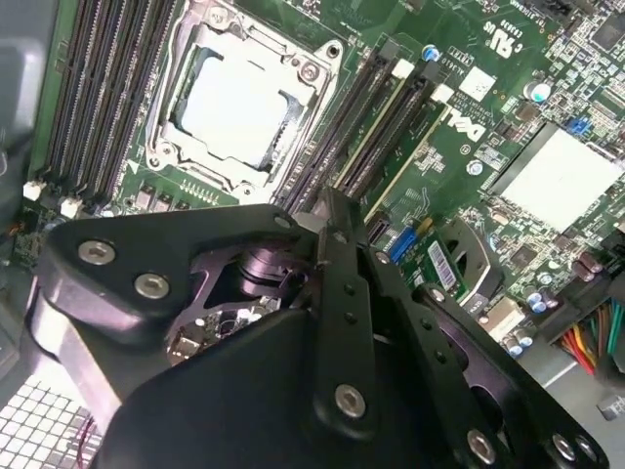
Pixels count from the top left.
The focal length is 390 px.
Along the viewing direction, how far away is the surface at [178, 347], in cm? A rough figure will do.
25 centimeters
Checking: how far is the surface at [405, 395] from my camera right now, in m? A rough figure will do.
0.08 meters
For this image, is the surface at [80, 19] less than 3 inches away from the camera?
no
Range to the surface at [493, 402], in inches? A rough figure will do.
4 inches
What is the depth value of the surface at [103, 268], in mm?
71 millimeters
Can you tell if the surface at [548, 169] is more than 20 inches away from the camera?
no
